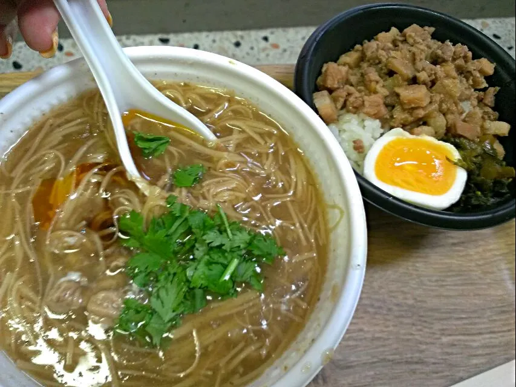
Before I pick it up, is the halved braised egg at (415, 169) wider than 0.61 in?
a) Yes
b) No
a
Before I go further, how long is the halved braised egg at (415, 169)?
a) 2 in
b) 4 in
a
What's the depth of the egg white at (407, 193) in this frame?
a) 11 in
b) 6 in
c) 19 in
d) 4 in
a
